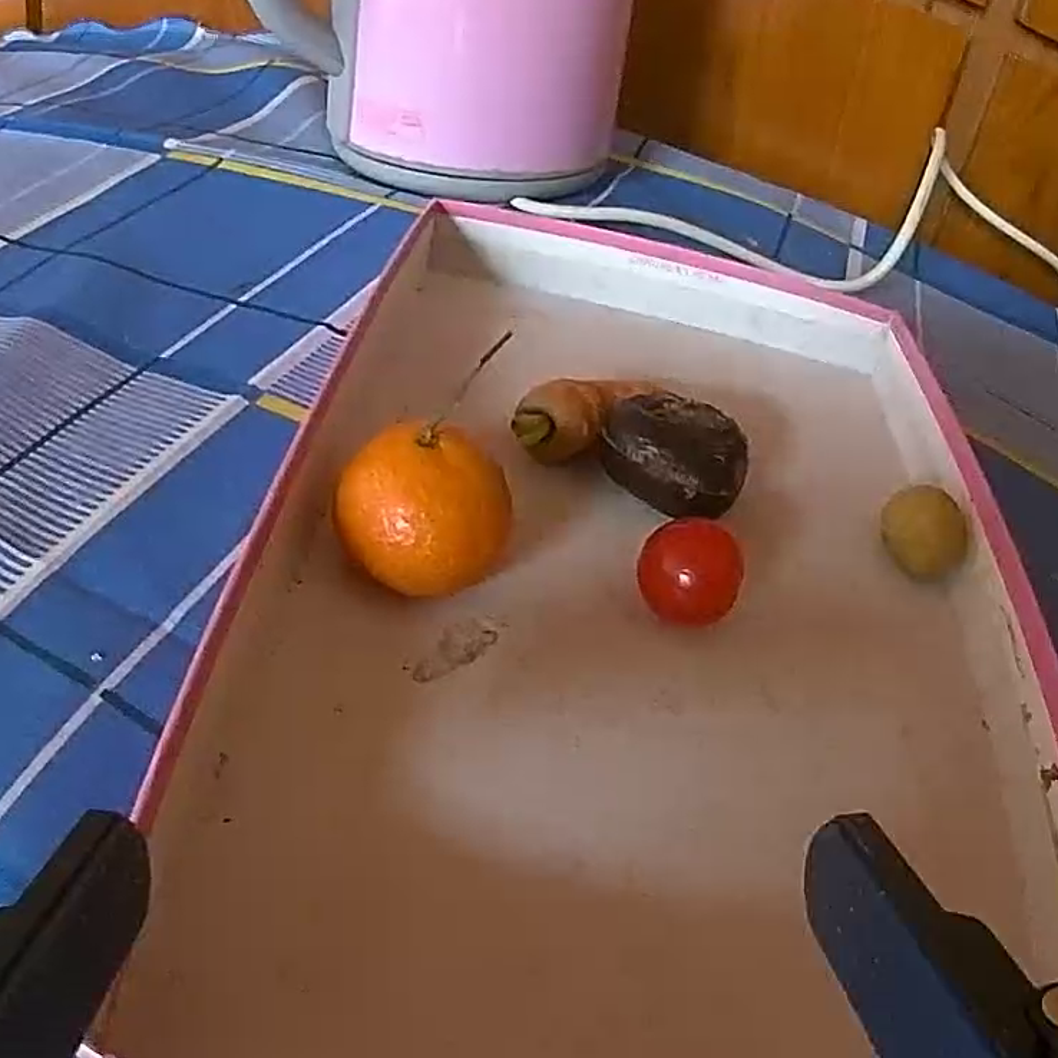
Subtracting the camera distance of the pink electric kettle from that of the small red tomato located at column 693, row 562, is the result positive or negative?
Answer: negative
To nest the small red tomato located at column 693, row 562 onto the pink electric kettle, which horizontal direction must the small red tomato located at column 693, row 562 move as the camera sees it: left or right?
Answer: left
If you were moving the small red tomato located at column 693, row 562 instead, would you move it left or right, as the camera sees it, to put it dead centre?
Answer: left
If a lamp at the camera lit two equally pale objects, which would get less light, the pale round fruit located at column 923, row 531 or the pink electric kettle?
Answer: the pink electric kettle
From the camera's view, does putting your hand on the left side of the pink electric kettle and pushing move the pink electric kettle toward the pale round fruit located at column 923, row 531?
Answer: yes
Suppose a robot must pull the pale round fruit located at column 923, row 531, not push it, so it ends up further off-centre in the image. Which side of the pale round fruit located at column 923, row 531 should the gripper hold, right or left?
Answer: right
